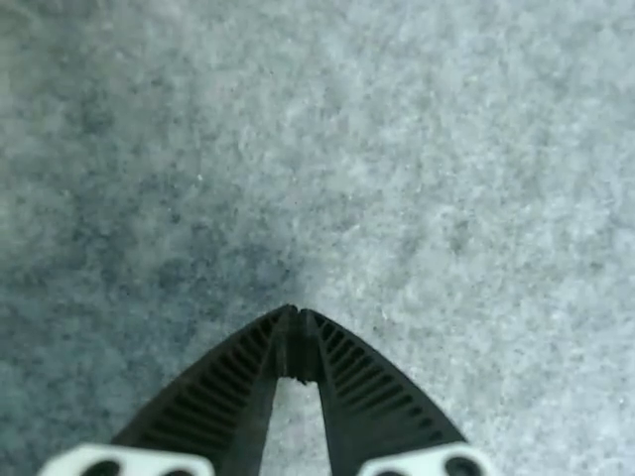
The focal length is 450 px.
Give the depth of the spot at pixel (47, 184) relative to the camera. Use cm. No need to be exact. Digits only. 12
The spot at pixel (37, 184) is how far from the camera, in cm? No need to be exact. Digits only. 12
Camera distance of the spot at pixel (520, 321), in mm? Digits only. 129
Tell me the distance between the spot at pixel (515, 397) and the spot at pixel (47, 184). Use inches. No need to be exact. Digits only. 6
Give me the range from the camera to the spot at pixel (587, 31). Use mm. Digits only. 134
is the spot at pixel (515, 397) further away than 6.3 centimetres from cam yes
